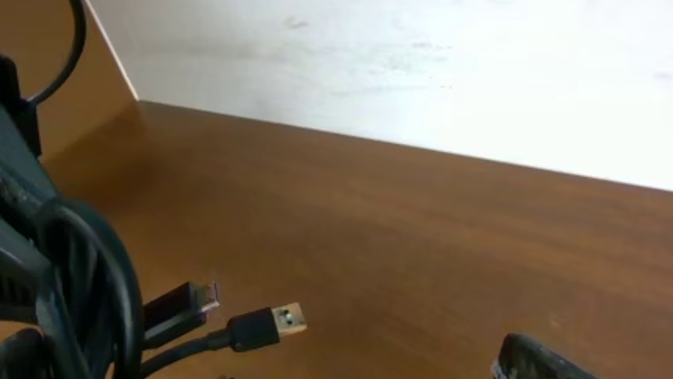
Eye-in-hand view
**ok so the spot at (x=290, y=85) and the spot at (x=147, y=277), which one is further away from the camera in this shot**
From the camera's viewpoint, the farther of the spot at (x=290, y=85) and the spot at (x=147, y=277) is the spot at (x=290, y=85).

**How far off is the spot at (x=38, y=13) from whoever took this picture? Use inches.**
The image puts the spot at (x=38, y=13) at a depth of 34.4 inches.

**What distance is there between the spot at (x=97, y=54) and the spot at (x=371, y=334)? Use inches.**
From the spot at (x=97, y=54) to the spot at (x=371, y=334) it is 33.0 inches.

